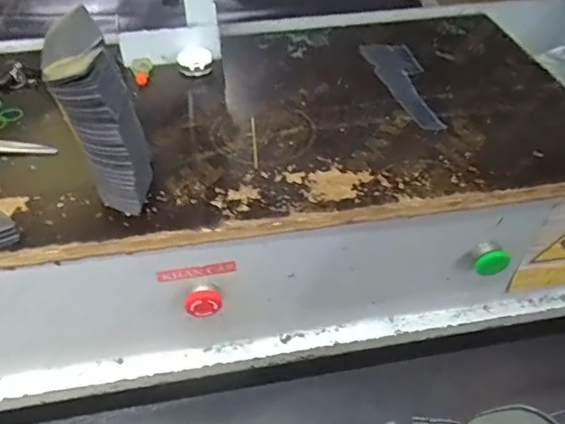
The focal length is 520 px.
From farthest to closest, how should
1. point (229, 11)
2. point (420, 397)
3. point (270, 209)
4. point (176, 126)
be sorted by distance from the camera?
point (229, 11)
point (420, 397)
point (176, 126)
point (270, 209)

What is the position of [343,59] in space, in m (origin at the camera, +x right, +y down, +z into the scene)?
(0.083, -0.208, 0.712)

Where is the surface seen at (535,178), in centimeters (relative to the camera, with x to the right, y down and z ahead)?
(26.5, -3.5, 54.8)

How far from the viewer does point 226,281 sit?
55.4 centimetres

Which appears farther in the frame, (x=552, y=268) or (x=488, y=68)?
(x=488, y=68)

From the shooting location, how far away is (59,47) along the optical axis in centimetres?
46.0

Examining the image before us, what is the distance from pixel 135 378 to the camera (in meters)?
0.625

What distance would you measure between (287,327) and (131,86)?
377 millimetres

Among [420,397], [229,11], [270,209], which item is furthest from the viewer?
[229,11]

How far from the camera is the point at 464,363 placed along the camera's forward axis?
72.8 centimetres

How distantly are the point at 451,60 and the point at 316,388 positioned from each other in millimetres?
491

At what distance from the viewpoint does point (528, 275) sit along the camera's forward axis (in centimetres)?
66.2

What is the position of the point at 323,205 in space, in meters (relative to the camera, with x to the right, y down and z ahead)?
(0.040, -0.006, 0.512)

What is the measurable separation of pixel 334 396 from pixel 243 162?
13.93 inches

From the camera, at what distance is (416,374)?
0.718 m

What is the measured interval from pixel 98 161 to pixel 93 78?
0.091 metres

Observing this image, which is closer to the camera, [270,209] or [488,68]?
[270,209]

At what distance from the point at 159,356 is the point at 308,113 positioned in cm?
34.7

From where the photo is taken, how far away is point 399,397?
2.316ft

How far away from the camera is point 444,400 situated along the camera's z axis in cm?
70.2

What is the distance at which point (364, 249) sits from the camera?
55.7 cm

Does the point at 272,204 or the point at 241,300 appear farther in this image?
the point at 241,300

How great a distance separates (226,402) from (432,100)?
0.478 m
